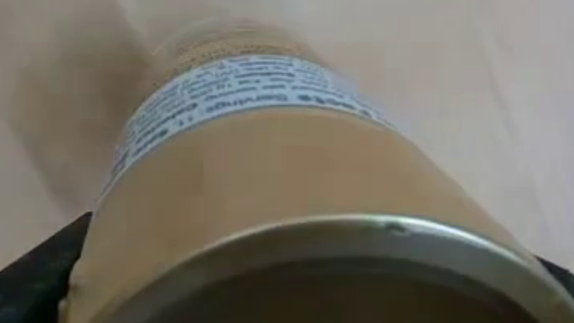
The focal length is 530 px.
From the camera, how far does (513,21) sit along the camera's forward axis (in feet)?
0.554

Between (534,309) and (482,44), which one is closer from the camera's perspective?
(534,309)

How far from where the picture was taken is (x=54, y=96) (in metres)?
0.152

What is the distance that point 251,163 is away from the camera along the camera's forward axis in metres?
0.066

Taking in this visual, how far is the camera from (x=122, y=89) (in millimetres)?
155

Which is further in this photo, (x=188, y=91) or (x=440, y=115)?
(x=440, y=115)

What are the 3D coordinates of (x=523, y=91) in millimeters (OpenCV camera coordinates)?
(72, -22, 175)

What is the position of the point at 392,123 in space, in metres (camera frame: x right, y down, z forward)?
(0.032, -0.012, 0.171)

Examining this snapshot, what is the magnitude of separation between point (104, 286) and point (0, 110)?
117 mm

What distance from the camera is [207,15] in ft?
0.505

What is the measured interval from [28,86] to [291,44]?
0.080m

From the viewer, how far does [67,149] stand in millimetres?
157

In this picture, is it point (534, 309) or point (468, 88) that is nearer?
point (534, 309)

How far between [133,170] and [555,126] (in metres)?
0.148

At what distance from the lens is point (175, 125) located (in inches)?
3.22

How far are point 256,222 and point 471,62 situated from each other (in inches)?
5.26

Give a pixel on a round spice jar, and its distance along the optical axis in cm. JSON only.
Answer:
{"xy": [309, 241], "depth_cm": 5.7}

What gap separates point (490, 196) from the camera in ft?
0.602
